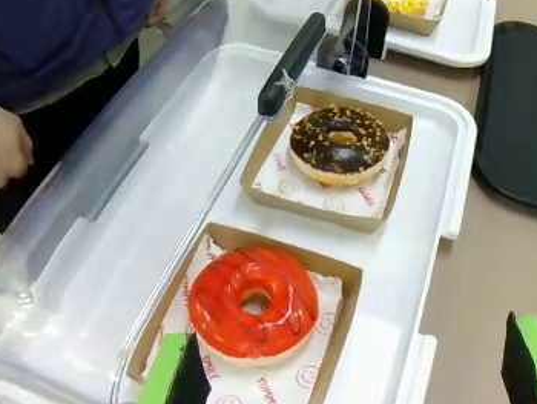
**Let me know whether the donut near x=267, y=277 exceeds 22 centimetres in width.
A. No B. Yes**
A

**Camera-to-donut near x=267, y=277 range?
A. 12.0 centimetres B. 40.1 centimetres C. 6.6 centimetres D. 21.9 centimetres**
B

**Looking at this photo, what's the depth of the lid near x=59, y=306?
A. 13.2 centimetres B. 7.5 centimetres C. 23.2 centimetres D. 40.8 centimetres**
D

